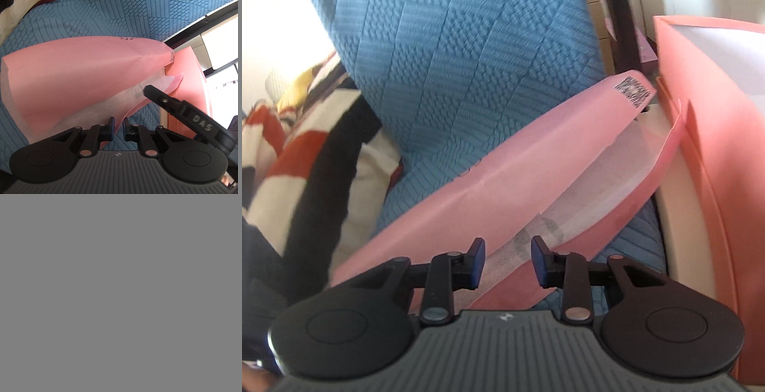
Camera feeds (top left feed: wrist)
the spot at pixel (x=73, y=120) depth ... 12.5cm
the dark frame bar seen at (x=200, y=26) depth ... 24.5cm
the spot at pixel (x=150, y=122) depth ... 25.1cm
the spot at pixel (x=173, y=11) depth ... 22.7cm
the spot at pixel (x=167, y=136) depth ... 7.5cm
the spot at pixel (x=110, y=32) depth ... 23.5cm
